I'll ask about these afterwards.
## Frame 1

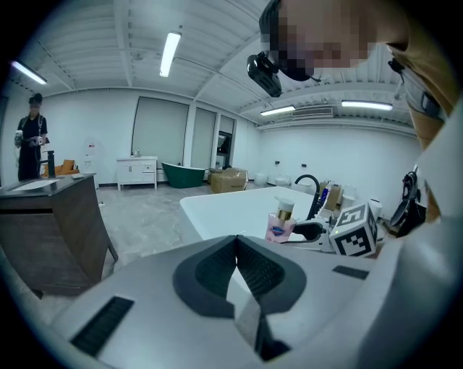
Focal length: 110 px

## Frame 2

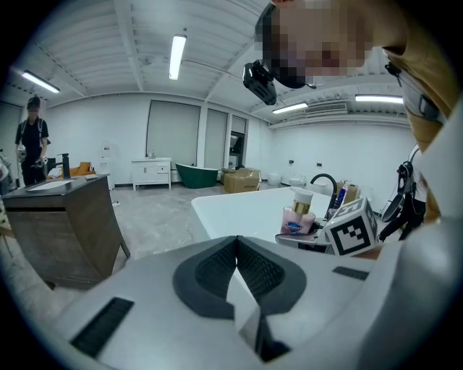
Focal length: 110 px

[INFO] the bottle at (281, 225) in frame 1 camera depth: 0.25m
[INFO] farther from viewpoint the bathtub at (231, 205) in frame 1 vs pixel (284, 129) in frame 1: pixel (284, 129) in frame 1
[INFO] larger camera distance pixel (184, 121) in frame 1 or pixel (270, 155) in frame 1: pixel (270, 155) in frame 1
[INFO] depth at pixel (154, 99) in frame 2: 2.29m
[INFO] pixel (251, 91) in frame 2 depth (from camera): 2.56m
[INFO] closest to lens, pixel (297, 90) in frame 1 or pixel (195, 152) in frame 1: pixel (297, 90) in frame 1
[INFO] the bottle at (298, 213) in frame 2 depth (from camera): 0.20m
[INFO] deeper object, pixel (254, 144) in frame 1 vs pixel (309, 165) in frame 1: pixel (254, 144) in frame 1
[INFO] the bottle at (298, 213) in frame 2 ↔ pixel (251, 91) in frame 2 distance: 3.60m
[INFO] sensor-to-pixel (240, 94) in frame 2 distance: 2.76m
